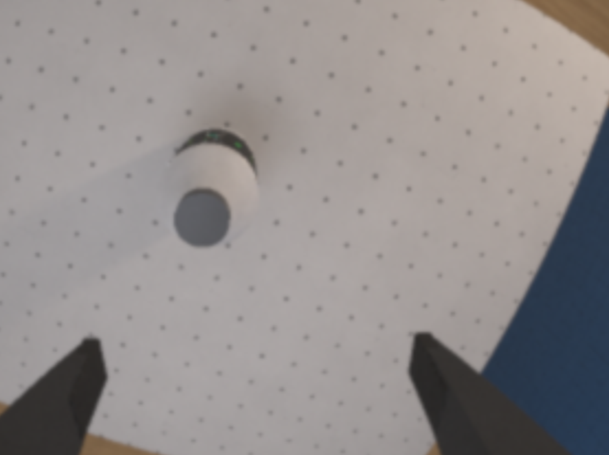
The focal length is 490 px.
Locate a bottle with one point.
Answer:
(209, 174)

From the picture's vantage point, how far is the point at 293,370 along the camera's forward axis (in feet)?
1.52

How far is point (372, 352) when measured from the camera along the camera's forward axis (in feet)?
1.53

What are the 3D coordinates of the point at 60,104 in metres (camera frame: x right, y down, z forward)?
(-0.195, -0.101, 0.356)

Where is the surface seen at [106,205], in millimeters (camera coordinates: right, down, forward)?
(-165, -19, 388)

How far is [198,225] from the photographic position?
0.836ft

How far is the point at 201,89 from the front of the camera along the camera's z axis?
14.48 inches

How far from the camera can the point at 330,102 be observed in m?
0.38

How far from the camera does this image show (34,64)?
342 millimetres

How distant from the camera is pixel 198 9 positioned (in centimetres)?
34.7

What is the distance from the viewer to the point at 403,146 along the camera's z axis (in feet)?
1.32
